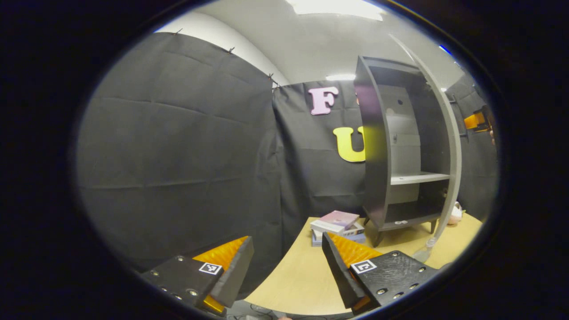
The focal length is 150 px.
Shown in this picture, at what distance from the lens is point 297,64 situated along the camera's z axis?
239.6 cm

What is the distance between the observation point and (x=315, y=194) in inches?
42.26

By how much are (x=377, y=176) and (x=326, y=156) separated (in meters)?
0.596

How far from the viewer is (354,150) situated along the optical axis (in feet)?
3.457

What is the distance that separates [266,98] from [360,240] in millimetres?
1443

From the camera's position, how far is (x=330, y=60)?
2.138 meters

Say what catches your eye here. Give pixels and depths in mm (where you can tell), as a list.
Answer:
- wooden table (302,280)
- white shelf (418,178)
- dark grey cabinet (378,155): 515 mm

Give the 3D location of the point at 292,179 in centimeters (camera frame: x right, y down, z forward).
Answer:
(7.2, 17.5, 118.3)

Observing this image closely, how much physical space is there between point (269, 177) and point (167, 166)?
2.546 ft

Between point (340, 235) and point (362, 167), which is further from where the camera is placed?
point (362, 167)

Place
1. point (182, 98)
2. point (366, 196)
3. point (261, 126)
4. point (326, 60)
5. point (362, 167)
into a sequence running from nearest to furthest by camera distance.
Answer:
1. point (182, 98)
2. point (366, 196)
3. point (362, 167)
4. point (261, 126)
5. point (326, 60)

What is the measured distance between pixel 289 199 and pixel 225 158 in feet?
2.199

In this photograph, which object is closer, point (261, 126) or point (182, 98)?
point (182, 98)

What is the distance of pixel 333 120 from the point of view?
1.167 metres

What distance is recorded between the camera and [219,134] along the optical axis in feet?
2.439

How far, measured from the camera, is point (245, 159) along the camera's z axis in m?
0.918

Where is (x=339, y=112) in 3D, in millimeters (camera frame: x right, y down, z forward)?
(509, -502, 1160)

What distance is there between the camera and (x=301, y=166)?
114.0 cm
